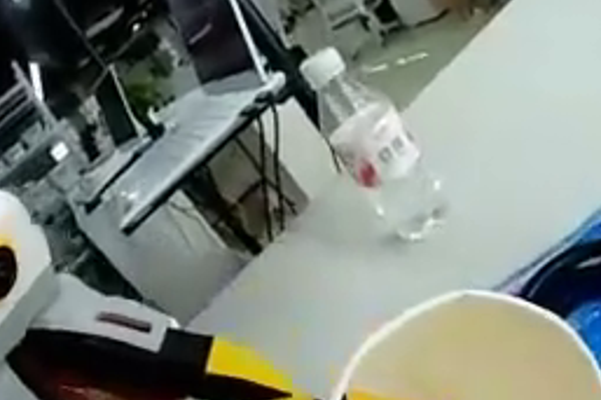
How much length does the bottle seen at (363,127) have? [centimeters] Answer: 17.6 centimeters
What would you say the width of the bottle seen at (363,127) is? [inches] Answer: 2.4 inches
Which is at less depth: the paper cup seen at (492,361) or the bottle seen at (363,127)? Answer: The paper cup
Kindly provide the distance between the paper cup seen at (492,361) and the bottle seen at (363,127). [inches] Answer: 10.8 inches
